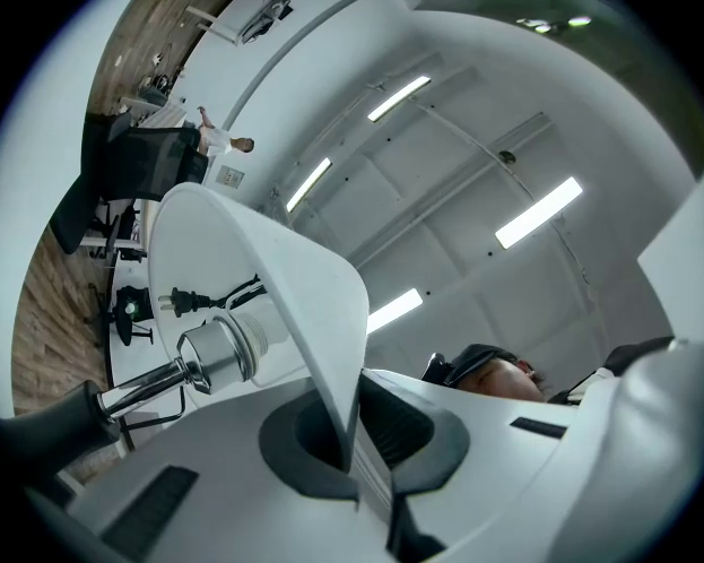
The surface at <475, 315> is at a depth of 86.6 inches.
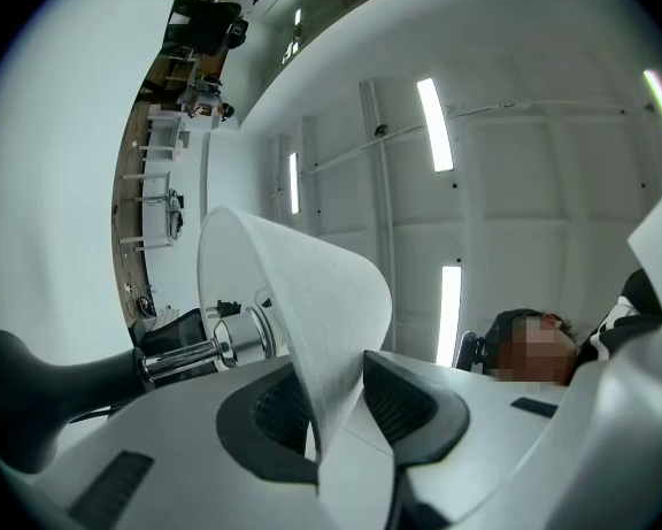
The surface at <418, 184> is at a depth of 94.5 inches.
